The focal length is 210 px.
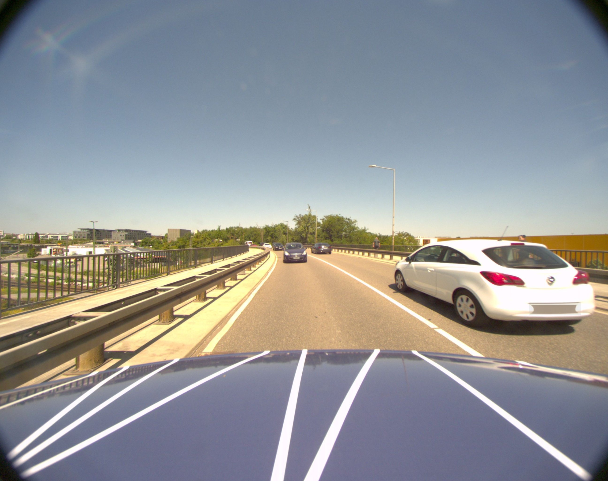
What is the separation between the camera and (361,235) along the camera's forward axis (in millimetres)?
49913

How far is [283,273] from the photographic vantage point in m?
11.2

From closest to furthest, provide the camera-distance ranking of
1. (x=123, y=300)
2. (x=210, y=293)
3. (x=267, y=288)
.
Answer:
(x=210, y=293) → (x=123, y=300) → (x=267, y=288)

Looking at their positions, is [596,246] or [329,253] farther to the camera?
[596,246]

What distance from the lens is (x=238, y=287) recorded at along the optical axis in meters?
7.34

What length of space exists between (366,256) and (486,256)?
1800 cm

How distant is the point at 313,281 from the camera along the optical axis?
28.7ft

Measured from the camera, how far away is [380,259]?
1703cm

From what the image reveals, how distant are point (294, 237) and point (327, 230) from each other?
16.1 meters

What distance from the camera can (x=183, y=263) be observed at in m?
9.43

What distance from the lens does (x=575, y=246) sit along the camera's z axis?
72.0 metres

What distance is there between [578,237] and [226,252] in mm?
111493

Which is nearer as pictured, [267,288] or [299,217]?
[267,288]

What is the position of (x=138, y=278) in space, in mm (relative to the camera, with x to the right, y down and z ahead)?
(-5251, 1119, 6703)

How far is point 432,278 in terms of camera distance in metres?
4.56

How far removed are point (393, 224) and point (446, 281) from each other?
1781 centimetres

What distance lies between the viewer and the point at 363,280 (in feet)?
28.5

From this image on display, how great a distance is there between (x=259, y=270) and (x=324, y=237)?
37.9 m

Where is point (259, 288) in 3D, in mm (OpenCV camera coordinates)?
(-1586, 1589, 7418)

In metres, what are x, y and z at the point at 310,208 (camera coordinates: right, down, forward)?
(1.55, -9.15, 57.08)

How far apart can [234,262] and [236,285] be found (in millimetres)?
8181

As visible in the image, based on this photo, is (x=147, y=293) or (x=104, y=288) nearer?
(x=104, y=288)

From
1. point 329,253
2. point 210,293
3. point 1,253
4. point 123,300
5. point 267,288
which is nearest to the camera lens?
point 210,293
